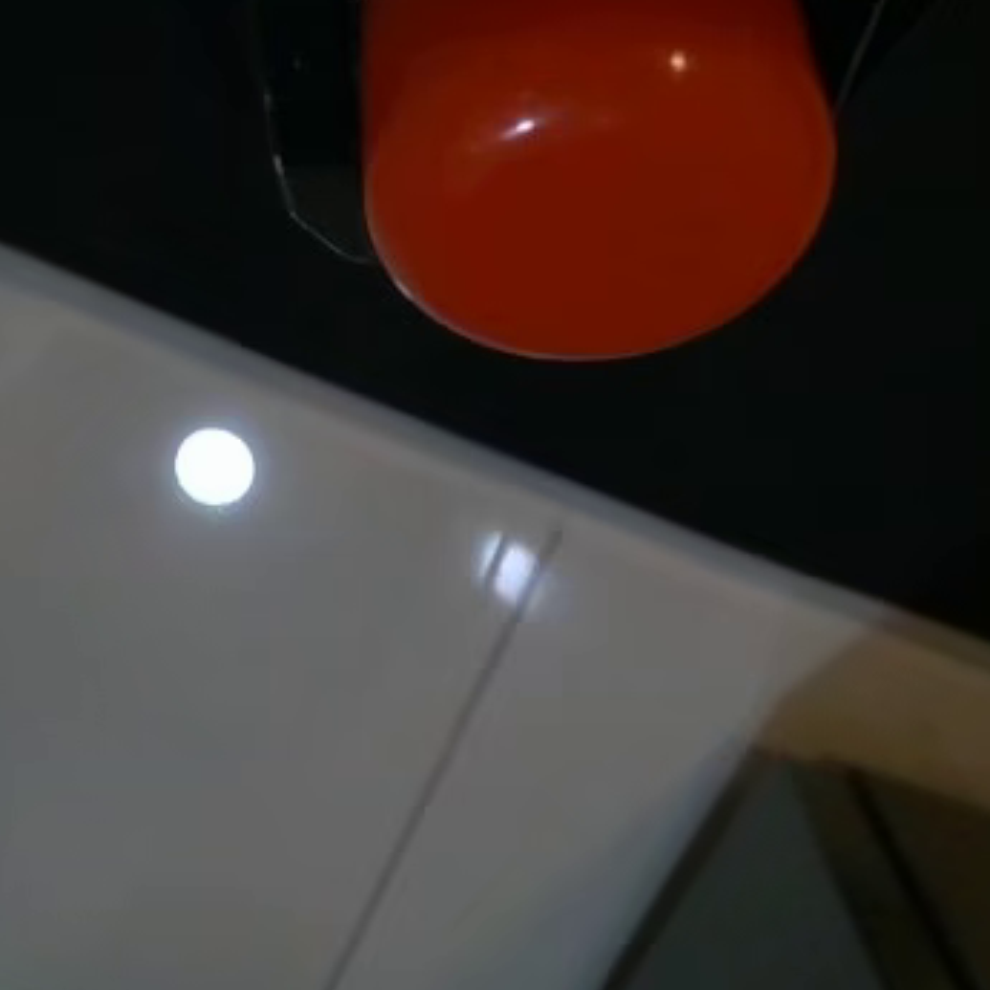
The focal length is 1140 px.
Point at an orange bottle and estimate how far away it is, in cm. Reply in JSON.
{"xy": [583, 64], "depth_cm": 6.1}
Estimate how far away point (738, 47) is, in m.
0.062
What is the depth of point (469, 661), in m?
0.709
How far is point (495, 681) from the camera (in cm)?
71.8
